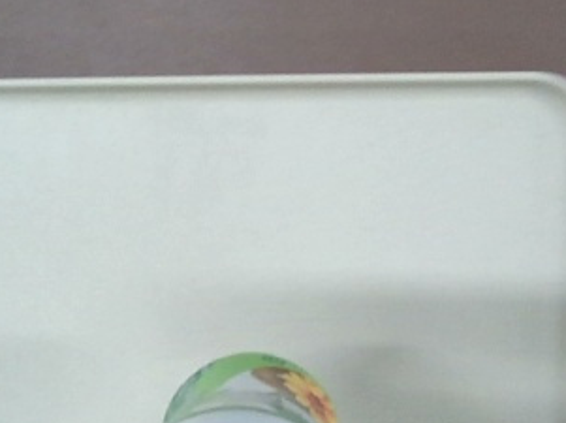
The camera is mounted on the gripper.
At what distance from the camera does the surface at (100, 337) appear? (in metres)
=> 0.331
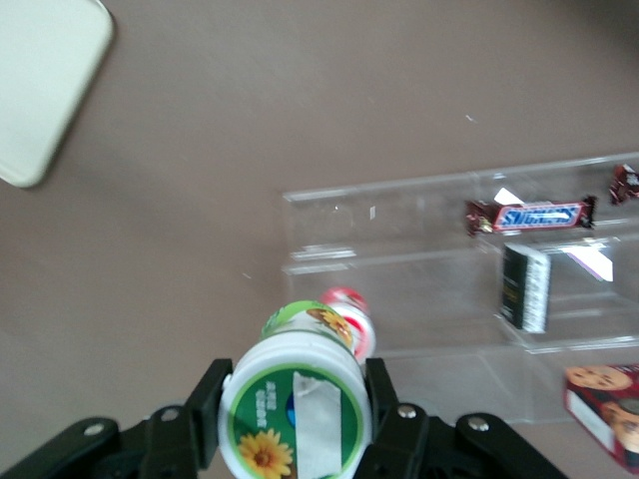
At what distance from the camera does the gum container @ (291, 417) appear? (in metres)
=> 0.127
